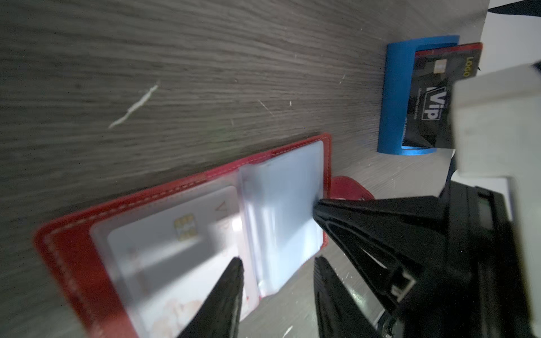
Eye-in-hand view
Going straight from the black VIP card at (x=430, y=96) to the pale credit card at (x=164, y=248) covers 9.8 in.
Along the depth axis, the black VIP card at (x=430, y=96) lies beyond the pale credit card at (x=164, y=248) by 3.9 in.
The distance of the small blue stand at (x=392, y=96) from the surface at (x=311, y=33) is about 4.9 in.
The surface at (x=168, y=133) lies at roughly 3.3 in from the camera.
